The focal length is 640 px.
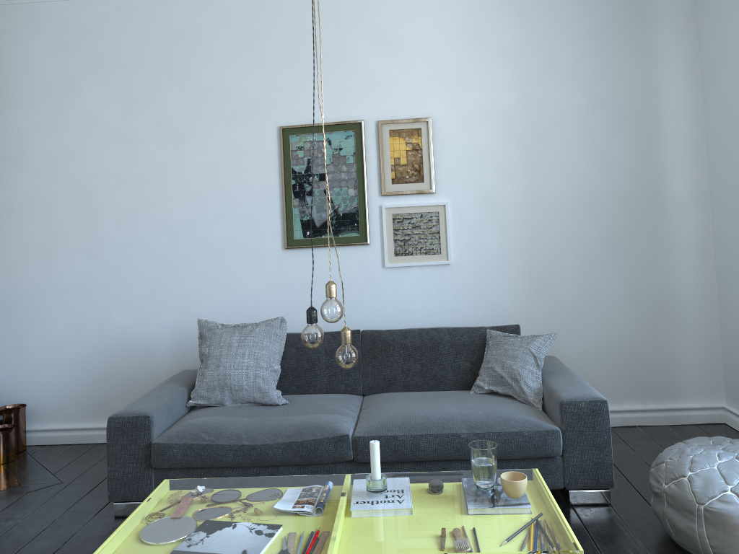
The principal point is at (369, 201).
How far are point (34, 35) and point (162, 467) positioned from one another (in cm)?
305

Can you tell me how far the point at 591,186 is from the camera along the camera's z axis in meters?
4.10

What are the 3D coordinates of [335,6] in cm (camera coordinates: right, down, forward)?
(-22, -130, 424)

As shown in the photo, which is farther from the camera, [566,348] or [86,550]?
[566,348]

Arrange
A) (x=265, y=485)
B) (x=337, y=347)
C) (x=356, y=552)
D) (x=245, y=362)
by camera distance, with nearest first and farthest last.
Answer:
(x=245, y=362) < (x=337, y=347) < (x=356, y=552) < (x=265, y=485)

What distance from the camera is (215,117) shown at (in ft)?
14.0

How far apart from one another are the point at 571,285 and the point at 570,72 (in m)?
1.38

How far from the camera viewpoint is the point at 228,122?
4.25 metres

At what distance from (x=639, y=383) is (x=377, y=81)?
257 cm

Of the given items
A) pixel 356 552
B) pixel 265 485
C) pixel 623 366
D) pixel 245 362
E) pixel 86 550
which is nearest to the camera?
pixel 86 550

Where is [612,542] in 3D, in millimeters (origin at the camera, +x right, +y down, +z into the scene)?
(980, 1376, 2564)

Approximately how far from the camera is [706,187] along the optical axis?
13.3 feet

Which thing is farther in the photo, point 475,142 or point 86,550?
point 475,142

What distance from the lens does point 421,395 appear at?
3517 mm

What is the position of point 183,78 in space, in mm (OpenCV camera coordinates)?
(-1251, -829, 4279)

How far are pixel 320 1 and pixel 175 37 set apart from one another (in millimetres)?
1005

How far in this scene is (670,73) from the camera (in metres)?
4.11

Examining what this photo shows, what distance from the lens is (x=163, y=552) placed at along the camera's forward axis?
9.73 metres

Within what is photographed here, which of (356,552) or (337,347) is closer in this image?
(337,347)

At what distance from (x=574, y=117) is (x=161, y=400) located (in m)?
2.99

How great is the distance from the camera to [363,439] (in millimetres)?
2937

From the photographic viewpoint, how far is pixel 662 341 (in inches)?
159

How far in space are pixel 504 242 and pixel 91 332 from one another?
2.80 meters
